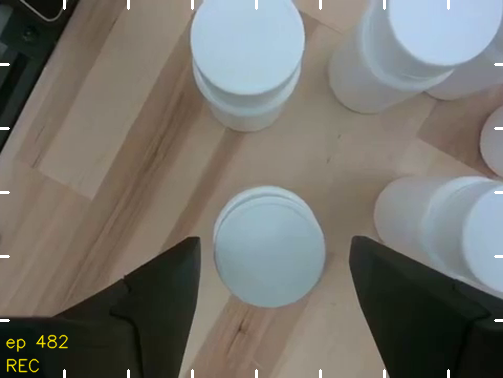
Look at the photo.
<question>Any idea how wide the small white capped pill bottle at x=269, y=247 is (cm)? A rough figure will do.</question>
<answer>Approximately 3 centimeters.</answer>
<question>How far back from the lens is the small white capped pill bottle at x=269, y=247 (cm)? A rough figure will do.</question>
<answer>Approximately 11 centimeters.</answer>
